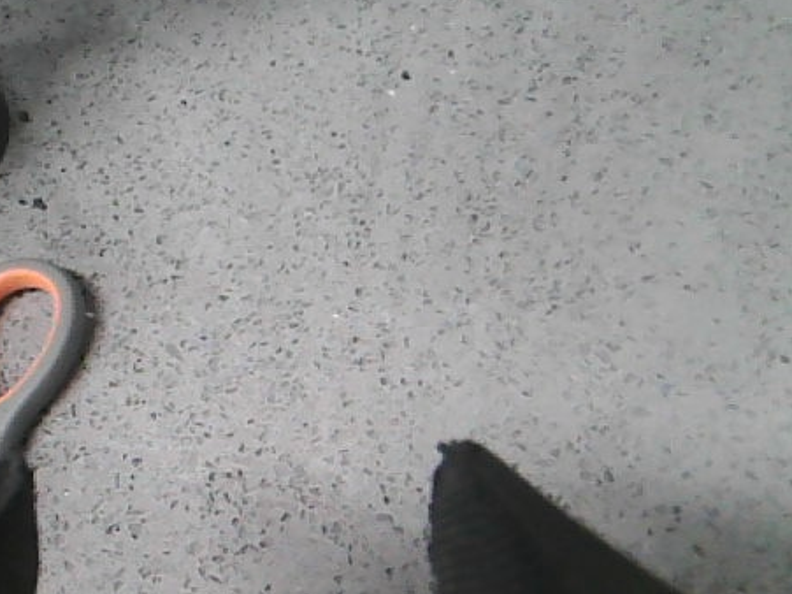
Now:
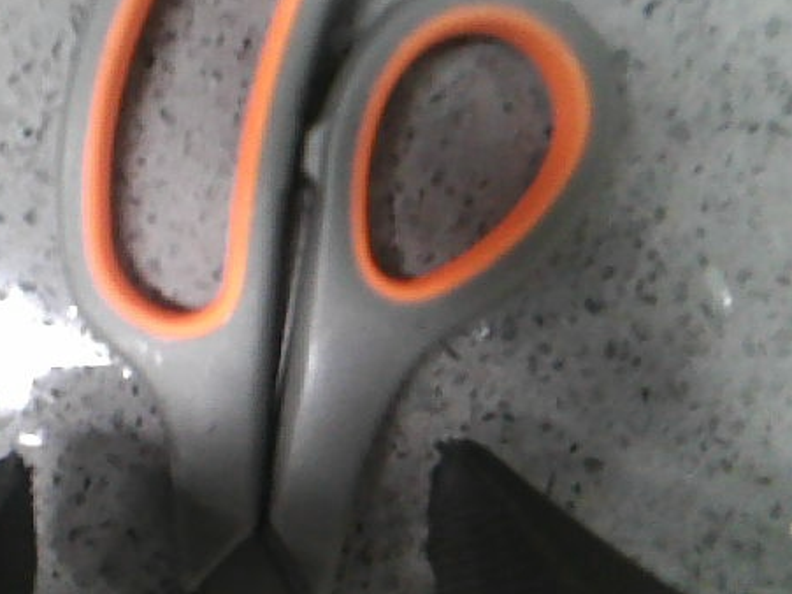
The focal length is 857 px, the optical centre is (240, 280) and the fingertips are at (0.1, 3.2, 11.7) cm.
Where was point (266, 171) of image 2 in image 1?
out of view
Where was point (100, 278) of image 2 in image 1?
out of view
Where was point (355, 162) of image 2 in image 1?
out of view
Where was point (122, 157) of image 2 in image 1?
out of view
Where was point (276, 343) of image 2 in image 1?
out of view
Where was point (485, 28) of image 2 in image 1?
[21, 282]
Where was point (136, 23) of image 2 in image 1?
out of view
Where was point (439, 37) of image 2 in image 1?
out of view
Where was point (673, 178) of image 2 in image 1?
[134, 314]
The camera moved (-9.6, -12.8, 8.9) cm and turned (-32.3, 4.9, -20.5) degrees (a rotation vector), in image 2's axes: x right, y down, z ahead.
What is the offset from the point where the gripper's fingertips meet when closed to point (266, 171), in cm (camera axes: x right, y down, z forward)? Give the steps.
Same point in image 1: out of view, so can't triangulate
Depth by eye ~ 12.1 cm
Right of the camera = (x - centre x) * depth / focal length = (266 - 240) * 12.1 / 857 = 0.4 cm
Down from the camera = (y - centre y) * depth / focal length = (171 - 280) * 12.1 / 857 = -1.5 cm
From the fingertips = (right, down, depth) - fingertips = (0.4, -1.5, 12.1) - (0.1, 3.2, 11.7) = (0.3, -4.7, 0.4) cm
Between the fingers? no
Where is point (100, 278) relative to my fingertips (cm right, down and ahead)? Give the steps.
Same point in image 1: out of view, so can't triangulate
Depth by eye ~ 12.3 cm
Right of the camera = (x - centre x) * depth / focal length = (100 - 240) * 12.3 / 857 = -2.0 cm
Down from the camera = (y - centre y) * depth / focal length = (278 - 280) * 12.3 / 857 = 0.0 cm
From the fingertips = (right, down, depth) - fingertips = (-2.0, 0.0, 12.3) - (0.1, 3.2, 11.7) = (-2.1, -3.2, 0.6) cm
Between the fingers? no
